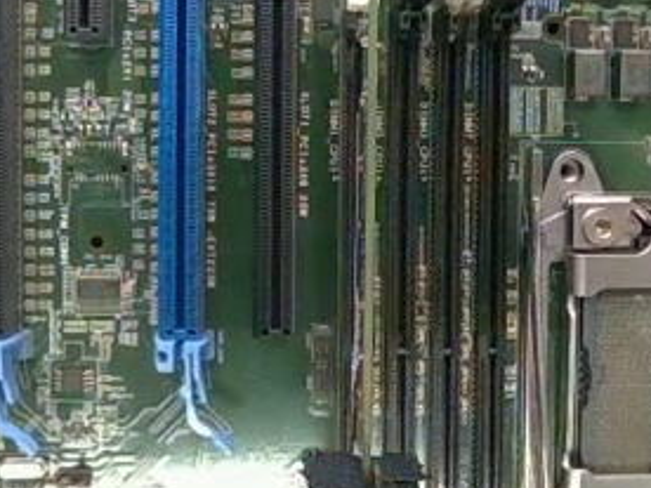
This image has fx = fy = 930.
[request] Please report the distance between the lens and the point at column 74, row 427. Measure in cm.
[reply] 21.1 cm.
[request] The point at column 494, row 449 is how far from the camera? Measure in cm.
[reply] It's 21.5 cm away.
[request] Is distance camera to the point at column 267, row 161 smaller than 30 cm? Answer yes or no.
[reply] Yes.
[request] how far away is the point at column 267, row 161 from the point at column 31, row 24
Measure in cm.
[reply] It comes to 6.0 cm.
[request] What's the distance to the point at column 357, row 319 from the camera position? Measure in cm.
[reply] 20.9 cm, roughly.
